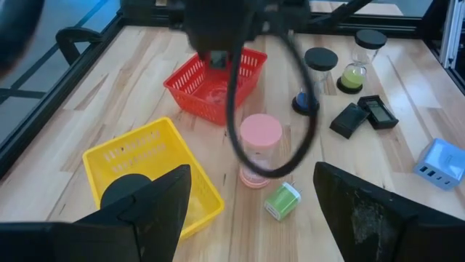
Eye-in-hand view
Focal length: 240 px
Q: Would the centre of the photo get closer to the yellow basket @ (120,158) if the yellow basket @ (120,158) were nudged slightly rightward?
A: yes
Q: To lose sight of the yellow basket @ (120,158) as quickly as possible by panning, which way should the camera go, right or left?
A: right
